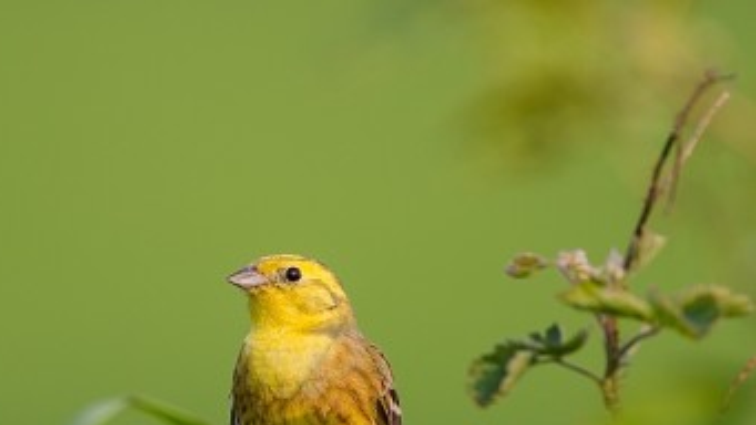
1. Can you measure the green leaf at pixel <608, 302> to the spot at pixel <754, 415>?
[a] 0.11 metres
[b] 0.21 metres
[a]
2. How far off is the green leaf at pixel <608, 302> from whoever took this picture?
[a] 1.21 metres
[b] 2.21 metres
[a]
3. Estimate the camera's range to the spot at pixel <550, 1>.
[a] 2.52 metres
[b] 1.22 metres
[b]
4. What's the z-distance of the spot at pixel <690, 392> from the camera?
[a] 1.11 metres
[b] 0.77 metres
[c] 1.60 metres
[d] 2.30 metres
[a]
5. How far off is the spot at pixel <754, 415> from whoever took this picture?
[a] 0.74 metres
[b] 1.65 metres
[c] 2.46 metres
[d] 1.11 metres
[d]
6. Kindly provide the distance between the spot at pixel <690, 392> and the spot at pixel <624, 47>.
[a] 0.10 metres
[b] 0.16 metres
[c] 0.46 metres
[d] 0.28 metres
[b]
7. the spot at pixel <624, 47> further than 2.4 metres from cam
[a] No
[b] Yes
[a]
